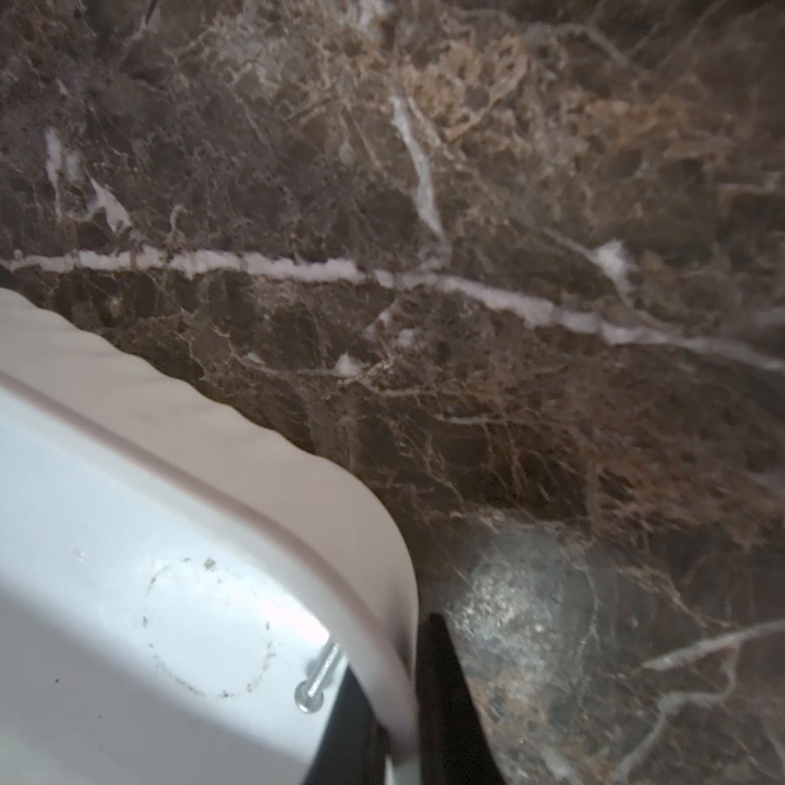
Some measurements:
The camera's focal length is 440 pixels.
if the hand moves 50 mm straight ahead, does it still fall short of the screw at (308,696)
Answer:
no
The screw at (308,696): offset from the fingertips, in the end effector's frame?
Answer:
left 2.8 cm / down 5.9 cm / forward 2.5 cm
